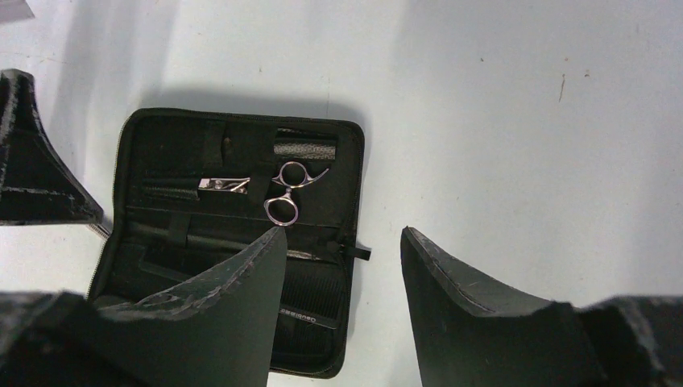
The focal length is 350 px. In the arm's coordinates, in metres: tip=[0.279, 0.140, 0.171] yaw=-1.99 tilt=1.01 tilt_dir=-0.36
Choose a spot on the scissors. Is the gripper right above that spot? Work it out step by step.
Scissors: pixel (221, 185)
Where the gripper would land: (360, 236)
Error right in the picture ≈ -0.121 m
Error up in the picture ≈ 0.045 m
Picture right, in the arm's axes = (cos(yaw), sin(yaw)) = (cos(-1.99), sin(-1.99)) = (-0.407, -0.913)
Picture up, in the arm's axes = (-sin(yaw), cos(yaw)) = (0.913, -0.407)
Move = error right × picture right + error up × picture up = -0.121 × (-0.407, -0.913) + 0.045 × (0.913, -0.407) = (0.090, 0.092) m
New position = tip + move = (0.279, 0.140) + (0.090, 0.092) = (0.369, 0.232) m
Distance to move = √(0.090² + 0.092²) = 0.129 m
Lined up (within 0.02 m)? 0.129 ≥ 0.02, so no
